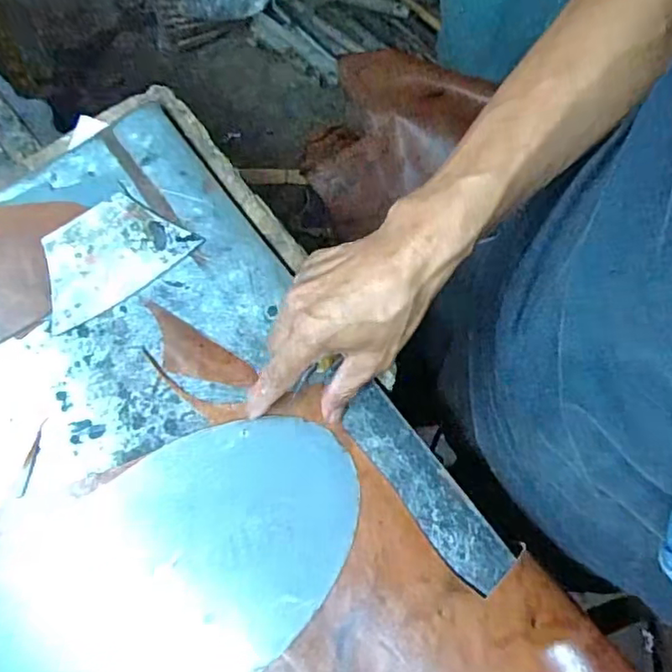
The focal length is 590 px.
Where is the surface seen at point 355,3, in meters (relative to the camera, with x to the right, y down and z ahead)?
(0.053, -0.898, 1.599)

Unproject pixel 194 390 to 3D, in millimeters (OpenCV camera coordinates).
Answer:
(-100, 39, 420)

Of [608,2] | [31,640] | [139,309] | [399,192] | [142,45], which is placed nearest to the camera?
[608,2]

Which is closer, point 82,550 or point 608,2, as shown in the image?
point 608,2

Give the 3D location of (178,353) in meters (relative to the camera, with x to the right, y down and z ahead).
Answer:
(-0.113, 0.012, 0.426)

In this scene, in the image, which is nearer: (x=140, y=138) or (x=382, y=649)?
(x=382, y=649)

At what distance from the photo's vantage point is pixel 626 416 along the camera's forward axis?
11.10 inches

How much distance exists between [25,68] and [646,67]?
1.638 meters

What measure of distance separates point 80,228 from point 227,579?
0.273 m

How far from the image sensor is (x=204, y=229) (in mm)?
452

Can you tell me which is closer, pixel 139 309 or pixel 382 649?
pixel 382 649

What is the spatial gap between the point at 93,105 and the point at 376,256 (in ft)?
5.088

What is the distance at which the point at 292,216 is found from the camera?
1492 millimetres

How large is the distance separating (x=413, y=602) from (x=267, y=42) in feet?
5.199

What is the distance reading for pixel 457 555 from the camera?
15.41 inches

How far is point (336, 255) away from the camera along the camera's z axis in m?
0.375

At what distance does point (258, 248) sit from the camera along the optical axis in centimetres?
44.9

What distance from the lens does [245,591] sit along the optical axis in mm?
381

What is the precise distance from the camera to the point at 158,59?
1.686 meters

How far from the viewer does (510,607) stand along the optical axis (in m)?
0.377

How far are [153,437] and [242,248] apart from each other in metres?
0.153

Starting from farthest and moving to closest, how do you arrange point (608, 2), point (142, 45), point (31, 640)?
point (142, 45)
point (31, 640)
point (608, 2)

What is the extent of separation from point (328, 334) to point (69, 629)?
0.246 m
